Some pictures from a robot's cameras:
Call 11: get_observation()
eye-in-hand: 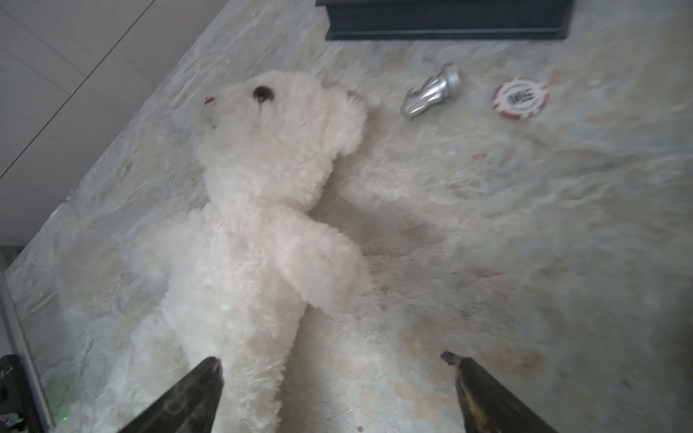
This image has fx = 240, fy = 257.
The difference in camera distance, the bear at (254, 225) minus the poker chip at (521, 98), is -4.9 centimetres.
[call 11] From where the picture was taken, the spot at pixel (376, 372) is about 18.1 centimetres away.
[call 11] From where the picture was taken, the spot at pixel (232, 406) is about 14.4 centimetres away.
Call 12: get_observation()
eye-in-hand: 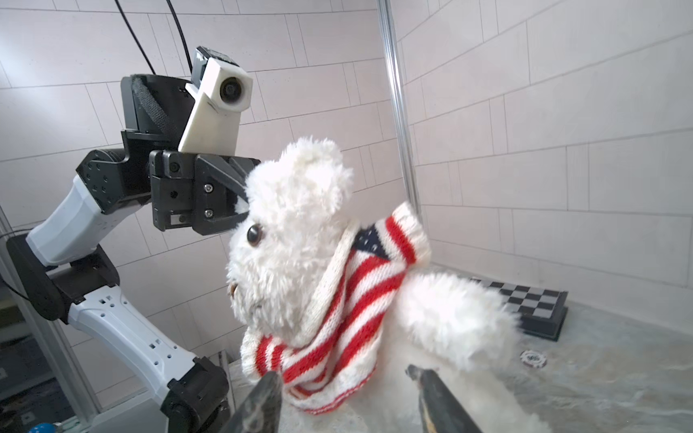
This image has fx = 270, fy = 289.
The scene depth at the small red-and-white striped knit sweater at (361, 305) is 15.5 centimetres.
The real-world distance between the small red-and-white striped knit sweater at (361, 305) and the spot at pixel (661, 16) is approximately 64.6 centimetres.
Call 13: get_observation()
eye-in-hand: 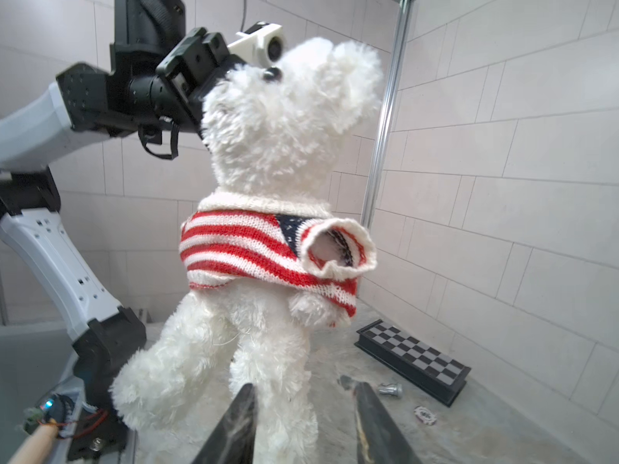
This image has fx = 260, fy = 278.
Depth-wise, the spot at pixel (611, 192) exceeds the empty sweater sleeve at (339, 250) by 33.0 centimetres.
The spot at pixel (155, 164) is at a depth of 66.3 centimetres.
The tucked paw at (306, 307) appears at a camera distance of 15.8 centimetres.
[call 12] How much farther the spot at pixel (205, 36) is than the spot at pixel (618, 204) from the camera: 16.8 centimetres.
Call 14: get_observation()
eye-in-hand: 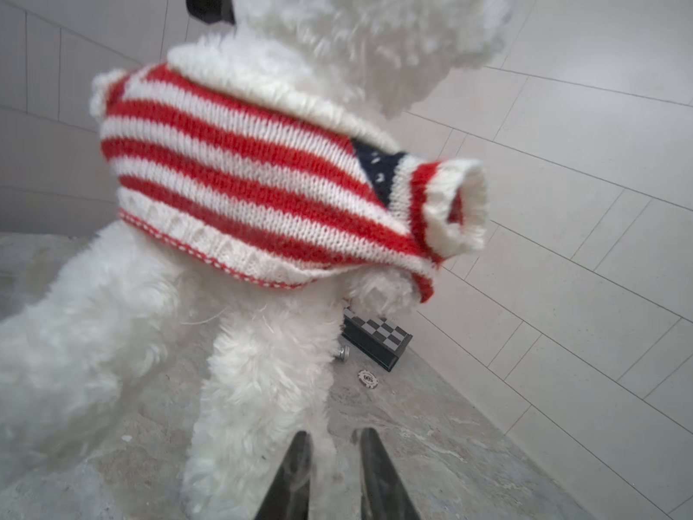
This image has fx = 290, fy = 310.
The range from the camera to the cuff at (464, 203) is 12.7 centimetres.
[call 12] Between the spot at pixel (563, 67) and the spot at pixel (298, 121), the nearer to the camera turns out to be the spot at pixel (563, 67).
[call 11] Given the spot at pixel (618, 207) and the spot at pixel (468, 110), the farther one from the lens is the spot at pixel (468, 110).
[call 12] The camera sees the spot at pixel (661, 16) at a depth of 44.1 centimetres.
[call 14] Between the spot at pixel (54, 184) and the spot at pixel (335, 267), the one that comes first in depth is the spot at pixel (335, 267).
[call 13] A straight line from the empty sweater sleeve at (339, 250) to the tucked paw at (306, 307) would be 3.9 centimetres long.
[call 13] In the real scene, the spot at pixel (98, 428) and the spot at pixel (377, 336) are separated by 59.3 centimetres, point to point.
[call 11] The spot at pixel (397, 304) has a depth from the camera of 19.1 centimetres.
